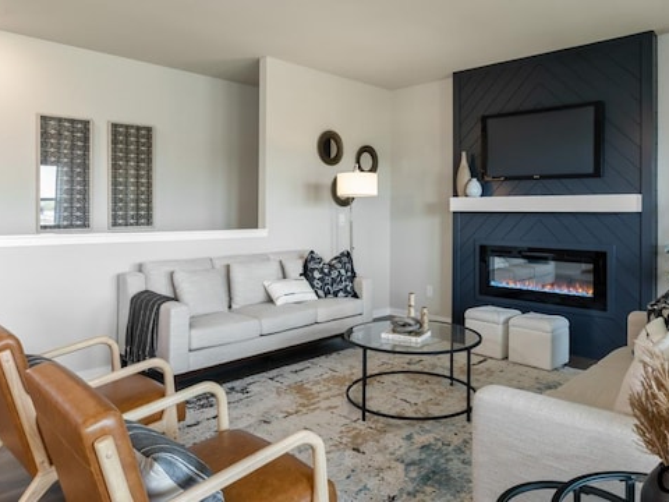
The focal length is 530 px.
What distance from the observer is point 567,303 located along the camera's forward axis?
4705 millimetres

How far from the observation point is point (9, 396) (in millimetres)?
1975

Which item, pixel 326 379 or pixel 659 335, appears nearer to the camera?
pixel 659 335

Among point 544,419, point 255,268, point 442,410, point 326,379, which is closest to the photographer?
point 544,419

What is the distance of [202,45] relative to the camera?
4783mm

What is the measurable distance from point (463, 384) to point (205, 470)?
2624mm

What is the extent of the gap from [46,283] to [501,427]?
3.51m

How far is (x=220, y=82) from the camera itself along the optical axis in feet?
19.6

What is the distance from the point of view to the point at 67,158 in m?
4.93

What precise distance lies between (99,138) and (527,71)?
4.04 meters

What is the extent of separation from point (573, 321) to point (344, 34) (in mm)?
3186

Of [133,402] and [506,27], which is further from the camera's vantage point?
[506,27]

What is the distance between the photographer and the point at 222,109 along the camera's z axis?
19.7ft

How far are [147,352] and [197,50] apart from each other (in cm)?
276

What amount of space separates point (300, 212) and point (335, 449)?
308 centimetres

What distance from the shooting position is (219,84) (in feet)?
19.6

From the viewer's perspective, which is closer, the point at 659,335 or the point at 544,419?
the point at 544,419

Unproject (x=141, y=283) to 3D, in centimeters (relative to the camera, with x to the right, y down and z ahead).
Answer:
(-149, 26, 426)

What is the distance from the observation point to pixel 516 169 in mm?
4940

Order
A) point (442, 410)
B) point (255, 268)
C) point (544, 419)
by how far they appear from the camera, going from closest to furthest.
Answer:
point (544, 419) < point (442, 410) < point (255, 268)

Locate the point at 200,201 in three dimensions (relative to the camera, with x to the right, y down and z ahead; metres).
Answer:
(-1.44, -0.53, 5.86)

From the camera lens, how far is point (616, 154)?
4355mm

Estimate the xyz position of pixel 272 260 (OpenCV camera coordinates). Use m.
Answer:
(-0.58, 0.09, 5.07)
